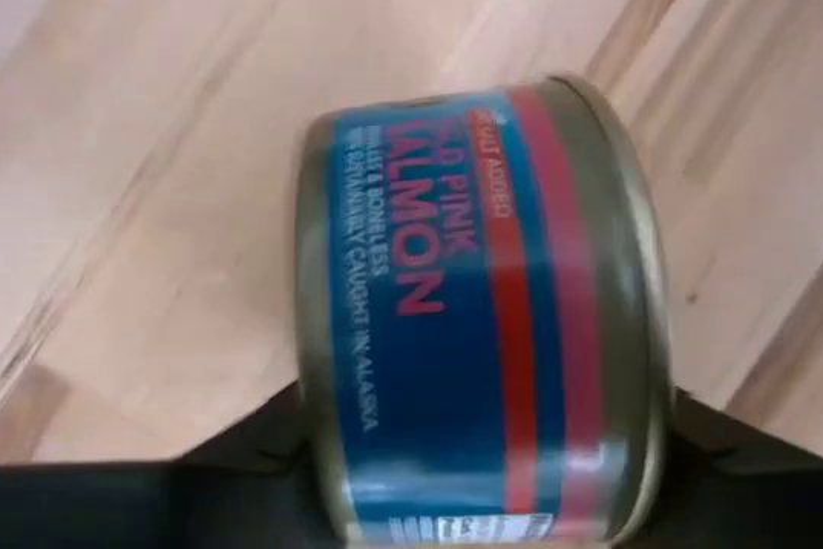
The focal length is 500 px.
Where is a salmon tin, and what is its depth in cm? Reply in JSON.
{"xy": [477, 289], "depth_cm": 6.4}
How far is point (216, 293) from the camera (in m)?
0.133
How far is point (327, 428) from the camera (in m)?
0.065
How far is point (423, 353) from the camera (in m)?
0.064
